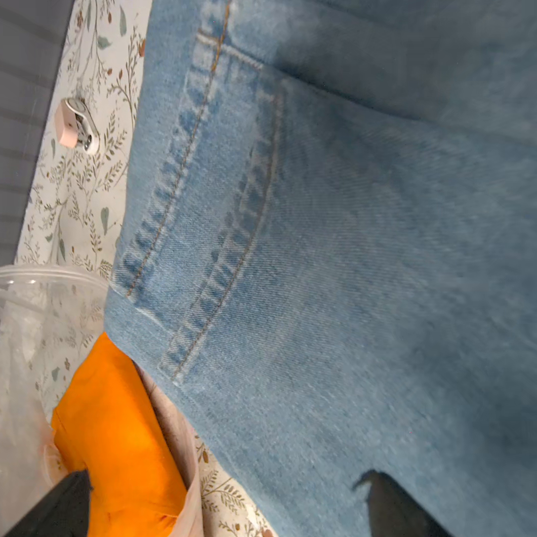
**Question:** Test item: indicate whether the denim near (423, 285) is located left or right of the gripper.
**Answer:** right

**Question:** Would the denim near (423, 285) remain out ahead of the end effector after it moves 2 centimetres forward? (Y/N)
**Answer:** Y

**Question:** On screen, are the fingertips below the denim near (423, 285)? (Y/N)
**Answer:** Y

